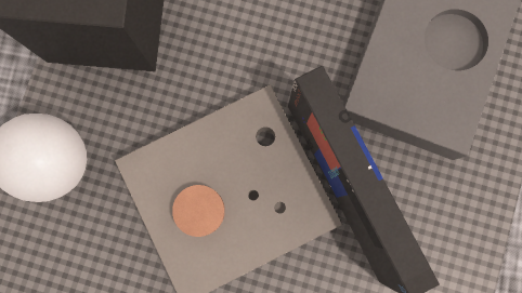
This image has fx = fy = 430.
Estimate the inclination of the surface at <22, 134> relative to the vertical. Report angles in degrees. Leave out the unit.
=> 68
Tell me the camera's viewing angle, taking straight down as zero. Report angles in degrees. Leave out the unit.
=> 9
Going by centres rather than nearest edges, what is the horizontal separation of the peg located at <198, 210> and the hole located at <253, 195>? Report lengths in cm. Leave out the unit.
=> 3.7
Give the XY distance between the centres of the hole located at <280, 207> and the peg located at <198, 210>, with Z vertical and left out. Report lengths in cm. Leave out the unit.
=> 5.3
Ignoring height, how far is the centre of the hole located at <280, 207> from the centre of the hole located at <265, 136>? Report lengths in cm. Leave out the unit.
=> 4.9
